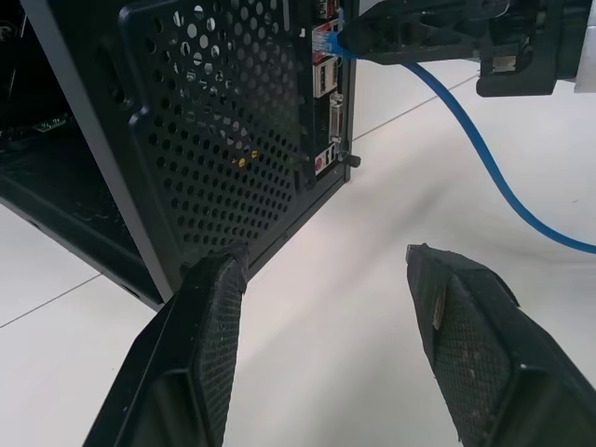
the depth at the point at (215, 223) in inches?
8.0 inches
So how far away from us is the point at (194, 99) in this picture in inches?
6.4 inches
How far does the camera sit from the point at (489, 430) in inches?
2.5 inches
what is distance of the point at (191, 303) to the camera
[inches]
2.8 inches
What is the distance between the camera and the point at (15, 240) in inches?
11.9 inches
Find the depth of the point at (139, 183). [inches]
6.0 inches
